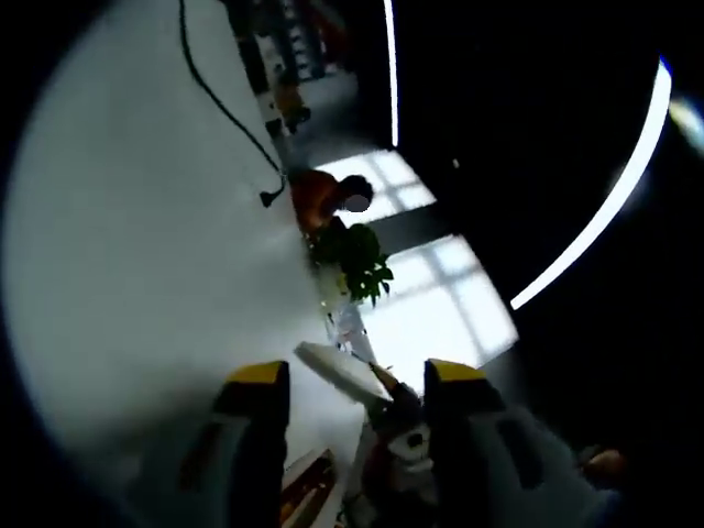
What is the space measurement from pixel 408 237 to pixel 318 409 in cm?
291.3

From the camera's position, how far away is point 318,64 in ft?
10.423

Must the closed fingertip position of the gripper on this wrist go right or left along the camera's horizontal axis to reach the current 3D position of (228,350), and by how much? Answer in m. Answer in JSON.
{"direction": "left", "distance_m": 0.111}

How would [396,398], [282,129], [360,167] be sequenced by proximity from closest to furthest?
[396,398] → [282,129] → [360,167]

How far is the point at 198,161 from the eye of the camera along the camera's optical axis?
19.8 centimetres

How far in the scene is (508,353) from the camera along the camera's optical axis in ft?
7.115

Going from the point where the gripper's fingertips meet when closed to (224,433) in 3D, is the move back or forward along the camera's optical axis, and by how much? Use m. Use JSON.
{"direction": "back", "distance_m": 0.077}

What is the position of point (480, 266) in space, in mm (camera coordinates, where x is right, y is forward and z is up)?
(1625, 2776, -79)

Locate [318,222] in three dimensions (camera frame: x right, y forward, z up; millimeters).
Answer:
(-214, 1208, 204)

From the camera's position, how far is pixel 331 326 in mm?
1030

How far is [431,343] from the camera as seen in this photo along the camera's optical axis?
2.369 m

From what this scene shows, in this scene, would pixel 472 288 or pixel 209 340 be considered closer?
pixel 209 340

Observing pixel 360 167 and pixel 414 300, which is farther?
pixel 360 167

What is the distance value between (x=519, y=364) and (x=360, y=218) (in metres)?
2.966

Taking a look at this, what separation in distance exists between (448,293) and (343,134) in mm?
4007

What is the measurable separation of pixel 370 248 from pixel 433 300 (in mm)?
1851

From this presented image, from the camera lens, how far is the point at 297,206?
3.761 feet

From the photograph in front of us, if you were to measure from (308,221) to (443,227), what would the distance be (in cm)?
248.4

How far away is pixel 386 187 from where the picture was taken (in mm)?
3618

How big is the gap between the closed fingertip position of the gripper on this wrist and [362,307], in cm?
260.0

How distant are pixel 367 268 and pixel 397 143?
3.692m

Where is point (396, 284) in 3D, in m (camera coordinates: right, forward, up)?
(0.464, 2.780, -0.287)

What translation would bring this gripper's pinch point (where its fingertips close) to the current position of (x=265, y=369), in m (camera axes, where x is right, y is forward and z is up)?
(-0.041, -0.031, 0.000)

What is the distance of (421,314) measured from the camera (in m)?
2.560

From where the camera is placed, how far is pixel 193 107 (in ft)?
0.600

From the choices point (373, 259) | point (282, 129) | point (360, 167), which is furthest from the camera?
point (360, 167)

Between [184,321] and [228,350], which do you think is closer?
[184,321]
